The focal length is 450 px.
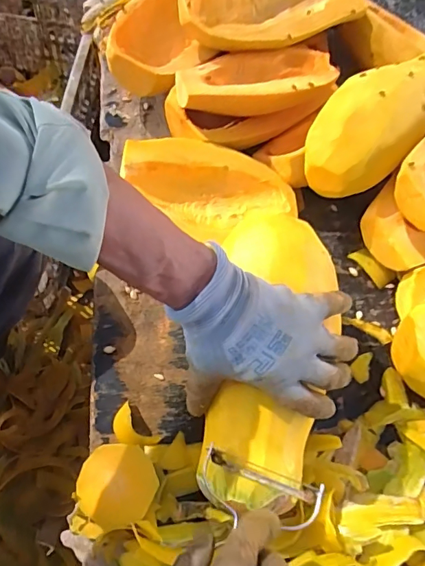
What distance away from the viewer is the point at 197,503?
17.35 inches

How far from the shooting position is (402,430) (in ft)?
1.69

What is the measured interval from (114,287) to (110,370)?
0.325 feet

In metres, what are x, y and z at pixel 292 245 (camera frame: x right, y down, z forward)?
(0.067, -0.032, 0.434)

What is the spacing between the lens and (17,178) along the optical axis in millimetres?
245

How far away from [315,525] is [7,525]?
1.241ft

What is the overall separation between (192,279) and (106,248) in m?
0.07

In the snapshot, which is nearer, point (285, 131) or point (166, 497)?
point (166, 497)

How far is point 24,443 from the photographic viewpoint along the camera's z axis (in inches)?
22.22

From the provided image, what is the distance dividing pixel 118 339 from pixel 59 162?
0.27m

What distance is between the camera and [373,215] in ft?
1.85

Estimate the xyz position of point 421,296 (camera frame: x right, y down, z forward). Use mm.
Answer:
(222, 18, 551)

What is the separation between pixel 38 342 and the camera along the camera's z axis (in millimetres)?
727

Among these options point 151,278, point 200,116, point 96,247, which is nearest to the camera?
point 96,247

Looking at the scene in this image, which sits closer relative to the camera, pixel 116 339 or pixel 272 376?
pixel 272 376

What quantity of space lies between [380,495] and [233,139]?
418 mm

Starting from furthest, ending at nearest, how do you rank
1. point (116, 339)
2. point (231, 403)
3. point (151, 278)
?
point (116, 339) > point (231, 403) > point (151, 278)

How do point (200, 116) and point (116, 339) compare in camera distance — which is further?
point (200, 116)

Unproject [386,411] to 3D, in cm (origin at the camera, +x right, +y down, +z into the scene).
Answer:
(17.9, 14.0, 51.7)

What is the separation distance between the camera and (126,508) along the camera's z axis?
1.322 feet

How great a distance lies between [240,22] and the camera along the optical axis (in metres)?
0.60

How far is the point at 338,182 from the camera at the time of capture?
531 millimetres

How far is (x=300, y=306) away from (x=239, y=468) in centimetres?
14.4
